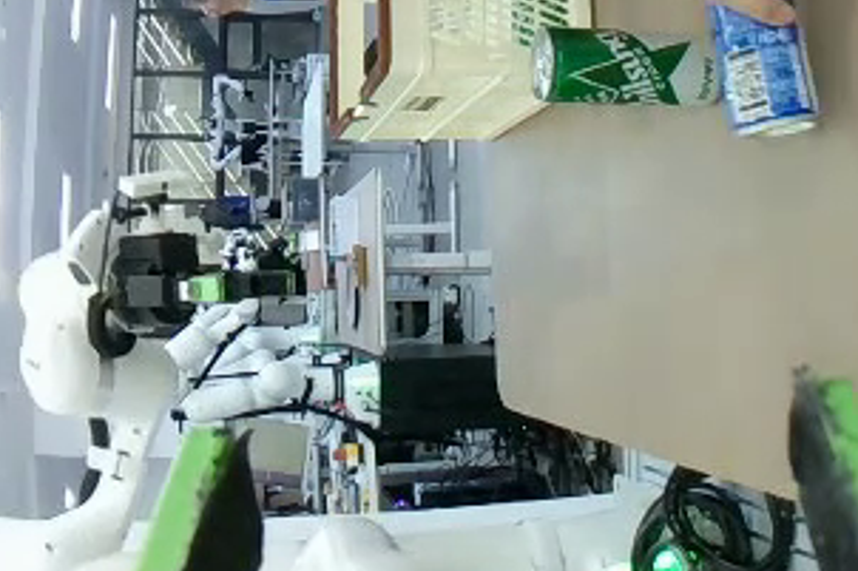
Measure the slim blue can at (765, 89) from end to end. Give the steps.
Actual size ~ 6.8 cm
Edges: (757, 21), (771, 134)
Apparent size = sqrt((771 - 757)**2 + (134 - 21)**2) = 114 px
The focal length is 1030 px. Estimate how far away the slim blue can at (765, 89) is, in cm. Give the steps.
Distance from the camera = focal length * actual size / apparent size = 1030 * 6.8 / 114 = 61.4 cm
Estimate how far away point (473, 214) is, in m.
3.835
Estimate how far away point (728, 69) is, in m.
0.627
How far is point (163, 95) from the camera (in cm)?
502.4
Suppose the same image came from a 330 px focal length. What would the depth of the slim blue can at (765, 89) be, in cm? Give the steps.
Distance from the camera = focal length * actual size / apparent size = 330 * 6.8 / 114 = 19.7 cm
